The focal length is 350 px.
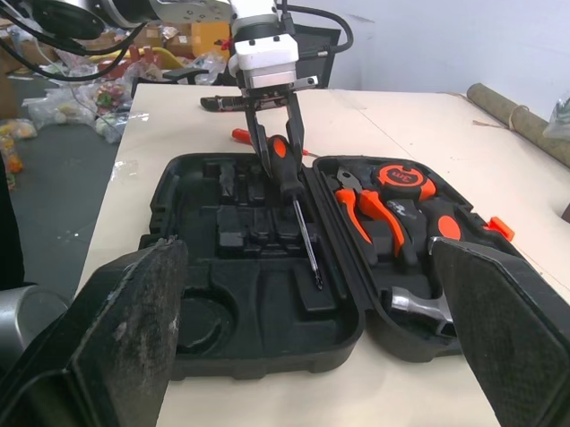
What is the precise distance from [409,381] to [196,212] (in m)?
0.219

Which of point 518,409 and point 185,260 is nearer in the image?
point 518,409

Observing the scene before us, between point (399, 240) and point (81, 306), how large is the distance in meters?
0.275

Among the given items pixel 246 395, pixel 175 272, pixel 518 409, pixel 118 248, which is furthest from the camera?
pixel 118 248

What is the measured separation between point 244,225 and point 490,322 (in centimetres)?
24.2

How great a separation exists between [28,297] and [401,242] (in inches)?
12.98

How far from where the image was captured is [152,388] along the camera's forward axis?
2.77 inches

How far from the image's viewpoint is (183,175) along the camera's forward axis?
365 mm

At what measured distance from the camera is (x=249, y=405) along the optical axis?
7.90 inches

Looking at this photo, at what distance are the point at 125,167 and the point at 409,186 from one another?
0.318 m

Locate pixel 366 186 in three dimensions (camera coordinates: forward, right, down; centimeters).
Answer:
(37.4, 8.6, -2.9)

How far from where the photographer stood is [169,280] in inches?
3.30

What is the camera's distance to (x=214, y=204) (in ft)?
1.109

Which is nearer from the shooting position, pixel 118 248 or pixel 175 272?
pixel 175 272

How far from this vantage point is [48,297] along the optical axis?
1.071ft

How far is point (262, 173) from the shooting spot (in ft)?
1.238

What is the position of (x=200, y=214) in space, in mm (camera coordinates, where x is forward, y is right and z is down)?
(321, -78, 1)

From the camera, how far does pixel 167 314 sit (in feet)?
0.267

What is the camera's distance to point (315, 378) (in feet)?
0.713

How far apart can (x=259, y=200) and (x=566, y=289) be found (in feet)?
0.943

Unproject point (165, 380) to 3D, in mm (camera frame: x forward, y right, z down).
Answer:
(76, -26, 37)

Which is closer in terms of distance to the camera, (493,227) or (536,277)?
(536,277)

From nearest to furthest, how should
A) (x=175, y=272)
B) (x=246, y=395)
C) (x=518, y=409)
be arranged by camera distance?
(x=518, y=409), (x=175, y=272), (x=246, y=395)
